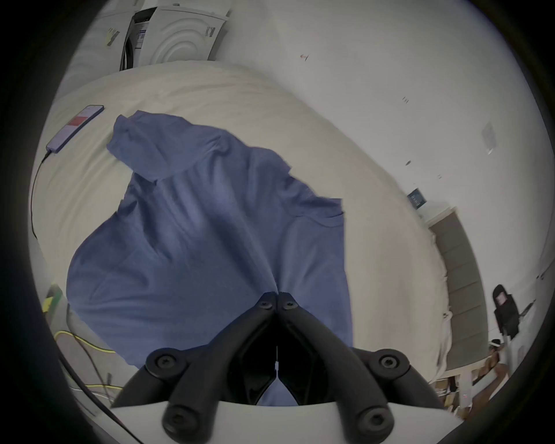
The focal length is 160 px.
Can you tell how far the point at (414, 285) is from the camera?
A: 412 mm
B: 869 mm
A

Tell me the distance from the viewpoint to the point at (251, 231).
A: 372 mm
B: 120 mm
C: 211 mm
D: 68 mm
C

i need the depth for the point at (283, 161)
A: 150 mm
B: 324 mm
B

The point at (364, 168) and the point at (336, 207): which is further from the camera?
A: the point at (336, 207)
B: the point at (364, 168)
B

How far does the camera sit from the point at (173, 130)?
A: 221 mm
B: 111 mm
A

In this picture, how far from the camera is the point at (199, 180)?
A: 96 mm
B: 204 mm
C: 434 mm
B

